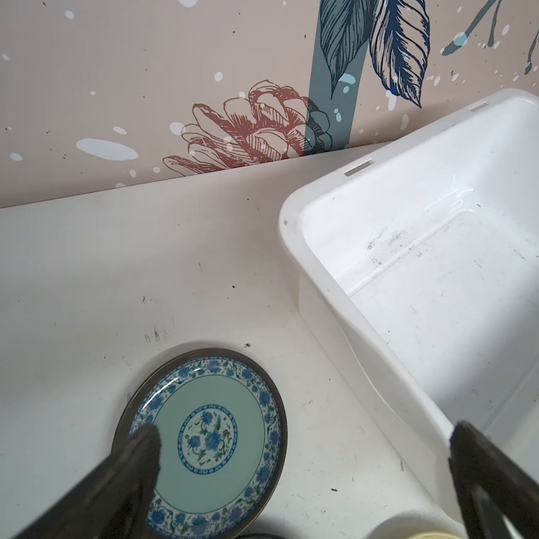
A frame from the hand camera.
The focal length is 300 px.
How far is the teal-patterned plate at (207, 434) from my fingertips?
a: 1089 millimetres
b: 236 millimetres
c: 506 millimetres
Answer:
b
How far is the plastic bin at (482, 303) from my fingertips?
a: 385 millimetres
b: 634 millimetres
Answer:
a
